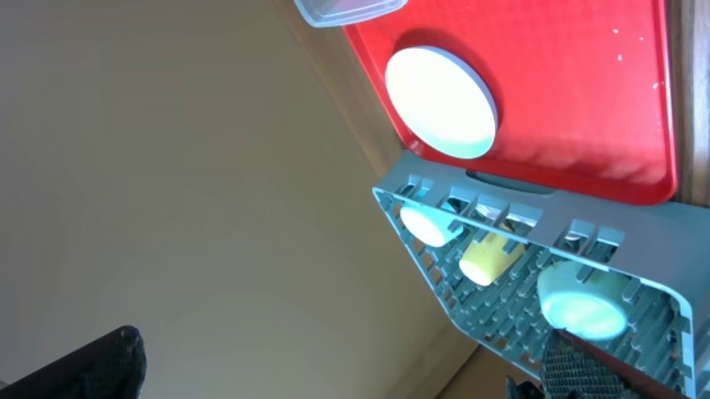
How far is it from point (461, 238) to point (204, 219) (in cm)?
46.7

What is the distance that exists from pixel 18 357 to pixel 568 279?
81.2cm

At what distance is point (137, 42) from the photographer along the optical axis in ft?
2.030

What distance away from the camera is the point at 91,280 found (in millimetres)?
656

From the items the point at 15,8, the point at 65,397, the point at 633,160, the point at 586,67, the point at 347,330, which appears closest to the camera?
the point at 65,397

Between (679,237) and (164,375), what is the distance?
0.813 m

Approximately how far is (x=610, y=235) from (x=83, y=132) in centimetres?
71.6

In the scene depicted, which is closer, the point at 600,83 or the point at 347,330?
the point at 600,83

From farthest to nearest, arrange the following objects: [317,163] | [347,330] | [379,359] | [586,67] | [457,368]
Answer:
[457,368] > [379,359] > [347,330] > [317,163] > [586,67]

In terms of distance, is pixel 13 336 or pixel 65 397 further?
pixel 13 336

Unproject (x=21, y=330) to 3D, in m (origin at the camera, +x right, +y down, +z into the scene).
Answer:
(-0.511, 0.201, 0.617)

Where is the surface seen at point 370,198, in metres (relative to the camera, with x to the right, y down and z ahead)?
(0.034, -0.002, 0.954)

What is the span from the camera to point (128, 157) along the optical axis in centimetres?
64.8

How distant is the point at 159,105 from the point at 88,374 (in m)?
0.667

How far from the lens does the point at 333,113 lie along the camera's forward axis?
84.5 centimetres

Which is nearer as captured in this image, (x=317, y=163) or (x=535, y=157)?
(x=535, y=157)

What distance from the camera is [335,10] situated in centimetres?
47.1

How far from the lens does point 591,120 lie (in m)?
0.445

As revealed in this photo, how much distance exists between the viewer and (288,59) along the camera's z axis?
2.510 ft

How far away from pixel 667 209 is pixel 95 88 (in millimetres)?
756

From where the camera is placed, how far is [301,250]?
2.871ft

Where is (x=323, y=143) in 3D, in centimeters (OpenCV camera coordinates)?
(-6.6, -11.4, 84.8)

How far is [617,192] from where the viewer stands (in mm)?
479
